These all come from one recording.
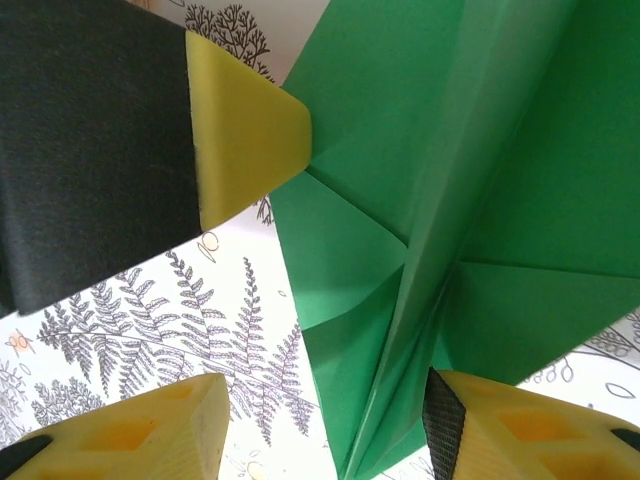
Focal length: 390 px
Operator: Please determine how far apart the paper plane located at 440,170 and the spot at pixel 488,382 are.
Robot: Straight line: 49 mm.
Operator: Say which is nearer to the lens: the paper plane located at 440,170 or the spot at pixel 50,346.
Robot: The paper plane located at 440,170.
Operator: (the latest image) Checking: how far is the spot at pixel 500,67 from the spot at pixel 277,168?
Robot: The distance is about 53 mm.
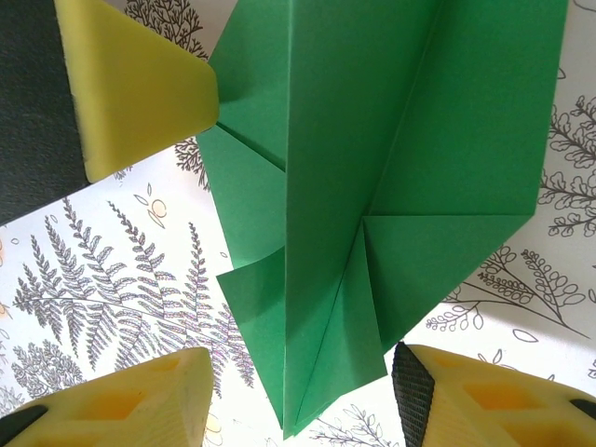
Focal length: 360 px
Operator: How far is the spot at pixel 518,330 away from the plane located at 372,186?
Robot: About 59 mm apart.
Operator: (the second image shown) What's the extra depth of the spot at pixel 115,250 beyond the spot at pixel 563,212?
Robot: Looks like 70 mm.
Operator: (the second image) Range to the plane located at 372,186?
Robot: Somewhere near 99 mm.
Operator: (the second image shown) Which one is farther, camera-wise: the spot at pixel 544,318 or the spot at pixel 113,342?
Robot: That's the spot at pixel 113,342.
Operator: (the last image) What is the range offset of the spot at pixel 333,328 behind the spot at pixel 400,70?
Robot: 24 mm more distance.
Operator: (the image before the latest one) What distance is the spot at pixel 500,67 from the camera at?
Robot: About 84 mm from the camera.
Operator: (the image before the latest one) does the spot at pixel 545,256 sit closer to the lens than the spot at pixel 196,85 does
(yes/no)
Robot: no
